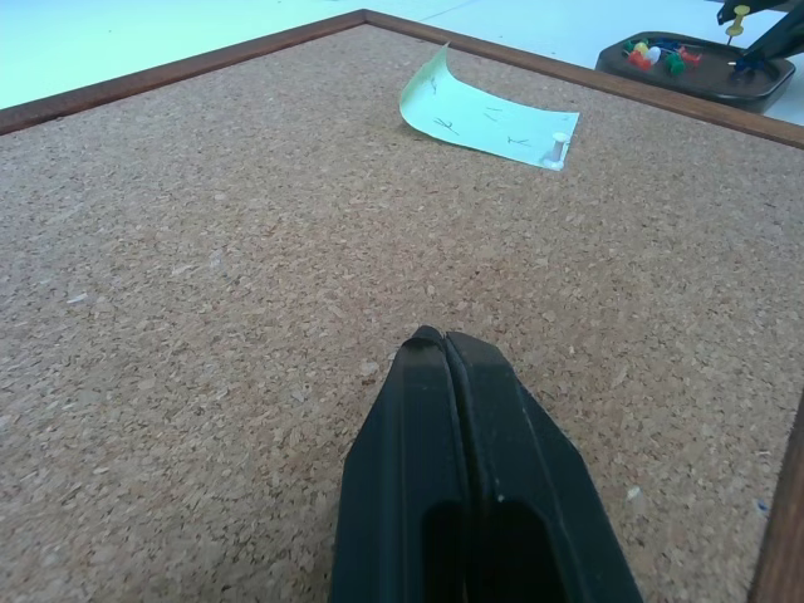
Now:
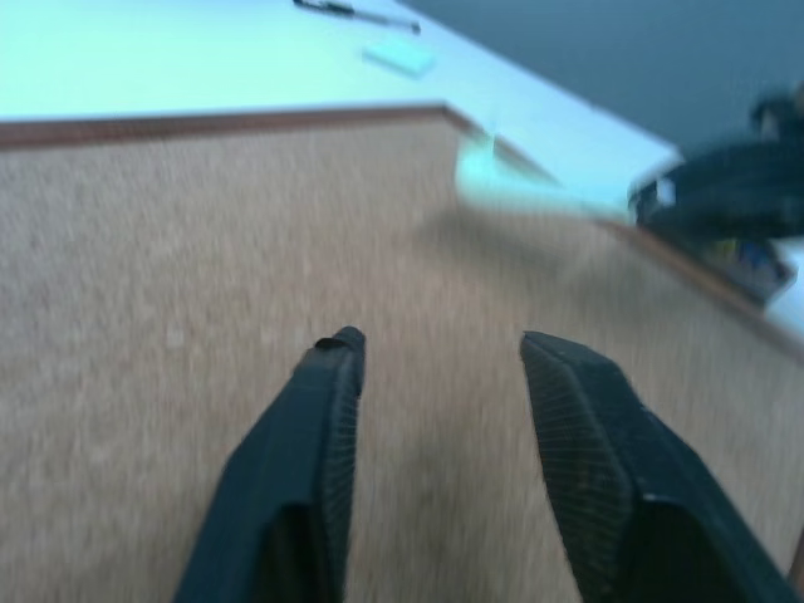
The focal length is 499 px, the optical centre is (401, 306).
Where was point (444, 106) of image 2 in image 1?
[364, 12]
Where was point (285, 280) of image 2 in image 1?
[198, 219]
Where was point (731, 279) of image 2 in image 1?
[716, 94]
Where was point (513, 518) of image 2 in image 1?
hidden
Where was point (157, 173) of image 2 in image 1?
[55, 156]
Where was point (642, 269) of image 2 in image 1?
[607, 110]
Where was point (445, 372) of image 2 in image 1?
[383, 262]
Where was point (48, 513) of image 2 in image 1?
out of view
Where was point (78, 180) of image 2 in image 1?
out of view
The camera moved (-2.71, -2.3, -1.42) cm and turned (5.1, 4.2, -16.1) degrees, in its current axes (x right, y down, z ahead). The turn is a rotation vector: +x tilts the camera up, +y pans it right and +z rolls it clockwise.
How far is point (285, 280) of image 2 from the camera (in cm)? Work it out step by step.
Match in image 1: (198, 219)
Lens distortion: small
With the camera's turn undone = (198, 219) rotated by (-5.1, -4.2, 16.1) degrees = (185, 203)
Shift in x = 185 - 285 = -100 px
Pixels from centre = 185 - 401 = -216 px
Depth = (focal length * move right - pixels from centre * move ahead) / shift = (499 * (-2.71) - (-216) * (-1.42)) / (-100) = (-1352.29 - 306.72) / (-100) = -1659.01 / (-100) = 16.6 cm
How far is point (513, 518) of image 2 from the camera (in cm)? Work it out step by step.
Match in image 1: hidden, so can't triangulate
Estimated depth: about 12.3 cm
